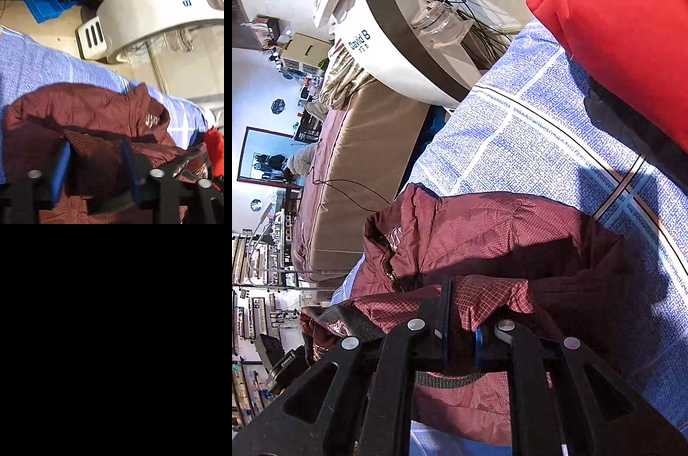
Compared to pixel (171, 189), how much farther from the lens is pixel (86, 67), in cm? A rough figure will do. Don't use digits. Twenty-five centimetres.
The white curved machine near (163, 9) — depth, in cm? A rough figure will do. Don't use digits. Sixty-five centimetres.
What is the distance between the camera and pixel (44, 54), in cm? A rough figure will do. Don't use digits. Twenty-five centimetres.
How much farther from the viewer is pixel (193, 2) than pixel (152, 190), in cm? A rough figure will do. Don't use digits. Fifty-one centimetres.
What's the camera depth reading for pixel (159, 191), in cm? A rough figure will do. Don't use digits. Seven centimetres.
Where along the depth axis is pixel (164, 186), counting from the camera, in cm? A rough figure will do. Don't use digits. Seven centimetres.
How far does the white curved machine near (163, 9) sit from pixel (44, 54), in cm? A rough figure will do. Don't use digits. Sixty-eight centimetres.
